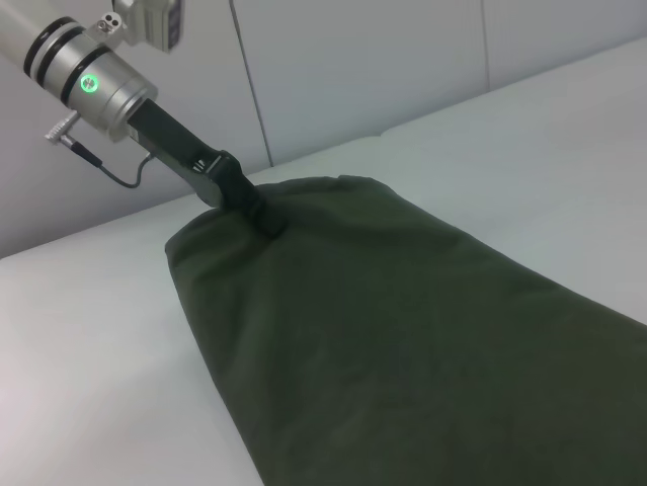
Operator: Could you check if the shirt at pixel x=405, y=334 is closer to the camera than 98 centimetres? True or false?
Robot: True
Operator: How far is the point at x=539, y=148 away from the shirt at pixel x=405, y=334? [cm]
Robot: 38.5 centimetres
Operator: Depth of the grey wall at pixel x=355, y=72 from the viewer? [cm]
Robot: 89.2 centimetres
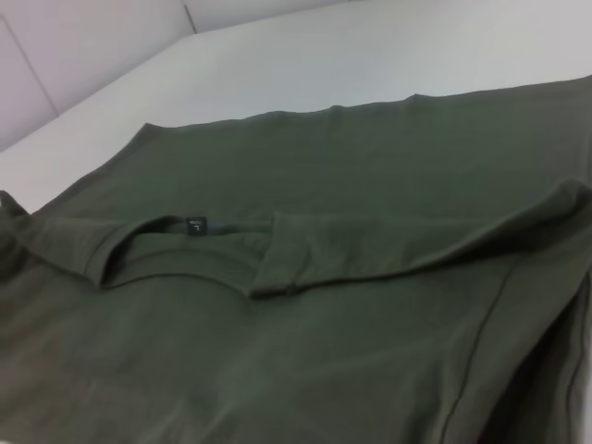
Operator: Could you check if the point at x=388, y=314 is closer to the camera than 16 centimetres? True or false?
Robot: False
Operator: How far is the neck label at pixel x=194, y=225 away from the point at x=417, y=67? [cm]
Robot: 32.6 centimetres
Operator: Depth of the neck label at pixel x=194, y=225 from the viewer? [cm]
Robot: 46.3 centimetres
